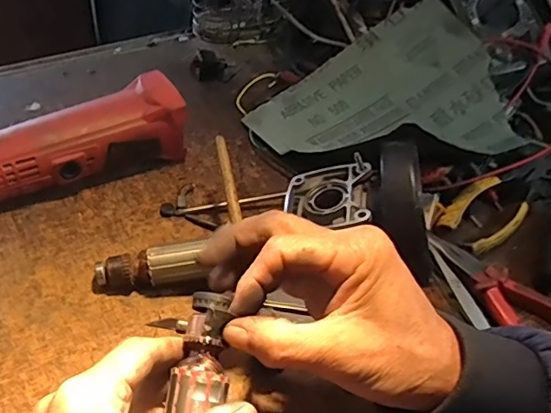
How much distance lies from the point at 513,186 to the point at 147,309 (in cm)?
34.4

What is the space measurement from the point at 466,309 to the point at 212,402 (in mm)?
236

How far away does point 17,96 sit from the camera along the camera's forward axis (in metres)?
0.521

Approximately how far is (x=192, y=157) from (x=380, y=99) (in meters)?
0.199

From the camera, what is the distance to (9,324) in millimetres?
328

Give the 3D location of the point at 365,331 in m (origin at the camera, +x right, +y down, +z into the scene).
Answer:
(0.041, 0.060, 0.249)

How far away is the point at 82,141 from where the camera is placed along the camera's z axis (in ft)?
1.343

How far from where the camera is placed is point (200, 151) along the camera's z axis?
50.1 centimetres

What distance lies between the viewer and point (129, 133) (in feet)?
1.409

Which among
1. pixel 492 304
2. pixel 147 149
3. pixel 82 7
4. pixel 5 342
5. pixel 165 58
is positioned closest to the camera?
pixel 5 342

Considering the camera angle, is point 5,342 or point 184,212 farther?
point 184,212

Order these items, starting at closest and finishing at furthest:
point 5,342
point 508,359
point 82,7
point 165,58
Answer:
point 508,359 → point 5,342 → point 165,58 → point 82,7

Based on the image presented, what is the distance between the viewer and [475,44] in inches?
22.16

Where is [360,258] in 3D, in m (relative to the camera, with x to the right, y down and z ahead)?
(0.039, 0.026, 0.256)

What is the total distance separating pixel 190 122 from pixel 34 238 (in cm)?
21.1

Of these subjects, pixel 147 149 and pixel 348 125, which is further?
pixel 348 125

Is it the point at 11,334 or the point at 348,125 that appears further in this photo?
the point at 348,125

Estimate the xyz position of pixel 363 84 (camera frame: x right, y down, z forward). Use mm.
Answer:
(82, -121, 559)

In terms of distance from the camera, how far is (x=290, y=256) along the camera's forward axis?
25.7 cm

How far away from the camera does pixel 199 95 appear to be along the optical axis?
1.869 feet

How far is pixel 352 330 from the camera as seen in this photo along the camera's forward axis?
0.814ft

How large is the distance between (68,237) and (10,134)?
9.8 cm

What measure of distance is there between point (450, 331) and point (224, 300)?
0.111 meters
